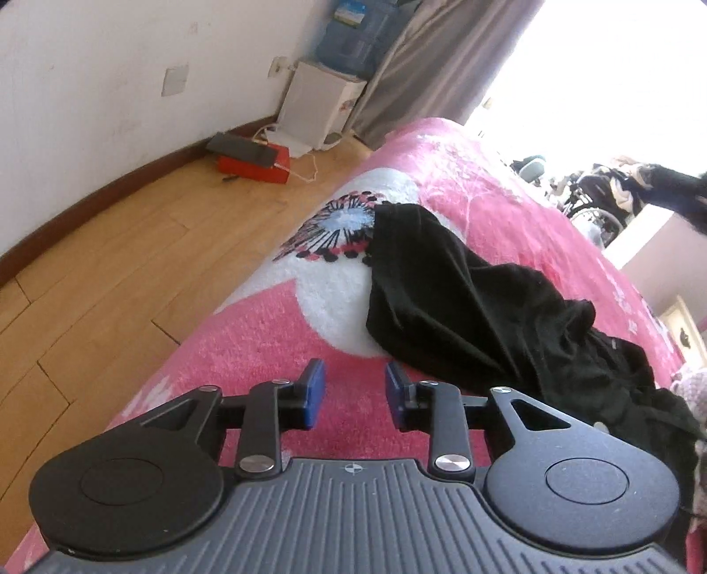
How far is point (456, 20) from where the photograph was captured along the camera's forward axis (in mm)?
1031

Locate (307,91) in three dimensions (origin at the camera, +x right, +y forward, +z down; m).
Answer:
(-0.196, 1.199, -0.837)

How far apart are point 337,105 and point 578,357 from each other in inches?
51.05

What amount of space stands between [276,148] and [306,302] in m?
1.11

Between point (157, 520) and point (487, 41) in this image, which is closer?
point (157, 520)

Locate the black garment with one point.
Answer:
[463,300]

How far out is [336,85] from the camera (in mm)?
1156

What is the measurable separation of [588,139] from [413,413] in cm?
255.7

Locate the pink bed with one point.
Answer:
(264,352)

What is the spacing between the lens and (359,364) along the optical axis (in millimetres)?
183

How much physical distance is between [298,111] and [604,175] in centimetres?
185.1

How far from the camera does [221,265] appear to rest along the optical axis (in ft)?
2.60

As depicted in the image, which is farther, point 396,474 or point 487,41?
point 487,41

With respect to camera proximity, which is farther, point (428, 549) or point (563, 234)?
point (563, 234)

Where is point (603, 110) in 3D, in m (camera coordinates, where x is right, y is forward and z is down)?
(1.748, 1.568, -1.273)

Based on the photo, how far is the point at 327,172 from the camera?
1.28 m

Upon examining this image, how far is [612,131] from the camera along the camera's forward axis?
5.227ft

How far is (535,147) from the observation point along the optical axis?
1.99 meters

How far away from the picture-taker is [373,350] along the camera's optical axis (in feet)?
0.63
